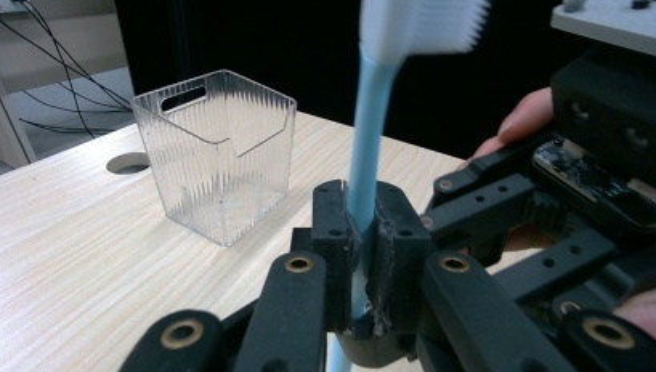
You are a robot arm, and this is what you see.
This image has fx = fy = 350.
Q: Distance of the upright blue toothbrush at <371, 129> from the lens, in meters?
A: The estimated depth of the upright blue toothbrush at <371, 129> from the camera is 0.077 meters.
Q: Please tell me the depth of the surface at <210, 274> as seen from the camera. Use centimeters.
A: The depth of the surface at <210, 274> is 27.9 centimeters.
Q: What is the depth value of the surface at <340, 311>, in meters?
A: The surface at <340, 311> appears at a camera distance of 0.083 meters.
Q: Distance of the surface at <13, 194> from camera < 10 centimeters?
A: no
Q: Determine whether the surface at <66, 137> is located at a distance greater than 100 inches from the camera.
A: no
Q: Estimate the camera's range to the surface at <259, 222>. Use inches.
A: Along the camera's viewing axis, the surface at <259, 222> is 13.2 inches out.
